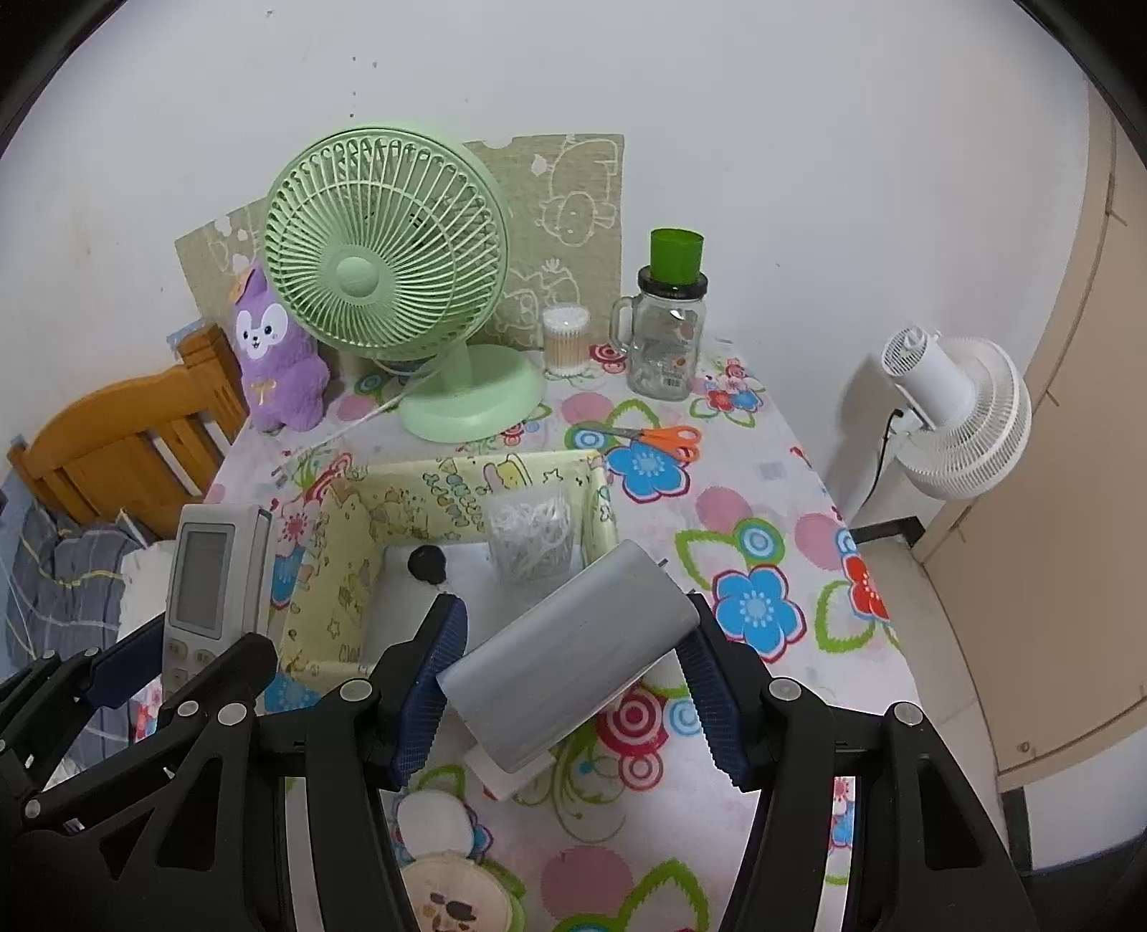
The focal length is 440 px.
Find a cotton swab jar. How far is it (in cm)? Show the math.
Pixel: (567, 341)
Endpoints: (543, 340), (588, 340)
Span in pixels = 588 − 543 = 45 px
Physical span ≈ 5.2 cm
Distance = focal length × physical span ÷ span in pixels = 440 × 5.2 ÷ 45 = 50.8 cm
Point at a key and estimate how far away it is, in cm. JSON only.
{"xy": [427, 563], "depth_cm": 34.1}
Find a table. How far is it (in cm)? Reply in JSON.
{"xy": [775, 502], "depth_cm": 38.7}
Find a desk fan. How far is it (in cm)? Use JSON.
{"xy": [391, 277], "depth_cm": 27.3}
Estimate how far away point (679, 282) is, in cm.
38.8
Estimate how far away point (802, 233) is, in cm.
47.1
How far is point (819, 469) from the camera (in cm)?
85.2
